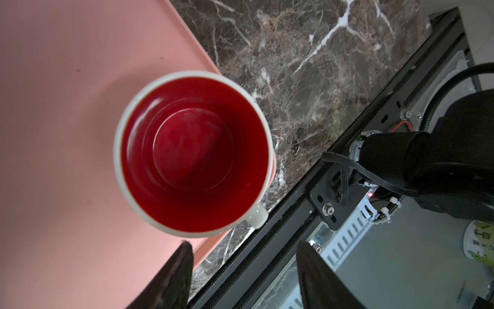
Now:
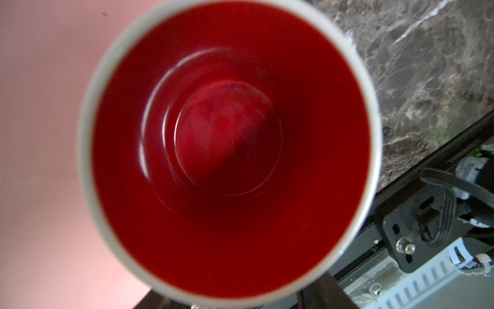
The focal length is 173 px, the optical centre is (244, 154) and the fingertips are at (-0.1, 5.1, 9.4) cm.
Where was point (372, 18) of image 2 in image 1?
[277, 59]
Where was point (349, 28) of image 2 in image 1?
[262, 66]
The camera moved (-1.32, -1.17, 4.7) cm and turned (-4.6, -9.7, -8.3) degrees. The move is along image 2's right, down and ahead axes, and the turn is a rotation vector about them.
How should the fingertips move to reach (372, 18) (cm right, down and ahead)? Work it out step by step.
Same point in image 1: (277, 59)
Lens distortion: small
With the camera's turn undone = (277, 59) rotated by (4.6, 9.7, 8.3) degrees = (327, 43)
Disparity in x = 327 − 372 = -45 px
Pixels from centre = 327 − 244 = 83 px
Depth = (focal length × move right − pixels from centre × move ahead) / disparity = (173 × (-1.32) − 83 × 4.7) / (-45) = (-228.36 − 390.1) / (-45) = -618.46 / (-45) = 13.7 cm
Right of the camera ≈ 10.2 cm
Down from the camera ≈ -10.1 cm
From the fingertips = (right, down, depth) − fingertips = (10.2, -10.1, 13.7) − (-0.1, 5.1, 9.4) = (10.3, -15.2, 4.3) cm
Would closing now pinch that exact spot? no
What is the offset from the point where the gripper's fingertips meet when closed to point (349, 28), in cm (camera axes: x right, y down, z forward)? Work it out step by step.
Same point in image 1: (262, 66)
Lens distortion: small
With the camera's turn undone = (262, 66) rotated by (4.6, 9.7, 8.3) degrees = (309, 50)
Disparity in x = 309 − 349 = -40 px
Pixels from centre = 309 − 244 = 65 px
Depth = (focal length × move right − pixels from centre × move ahead) / disparity = (173 × (-1.32) − 65 × 4.7) / (-40) = (-228.36 − 305.5) / (-40) = -533.86 / (-40) = 13.3 cm
Right of the camera ≈ 8.1 cm
Down from the camera ≈ -9.1 cm
From the fingertips = (right, down, depth) − fingertips = (8.1, -9.1, 13.3) − (-0.1, 5.1, 9.4) = (8.2, -14.2, 3.9) cm
Would closing now pinch that exact spot? no
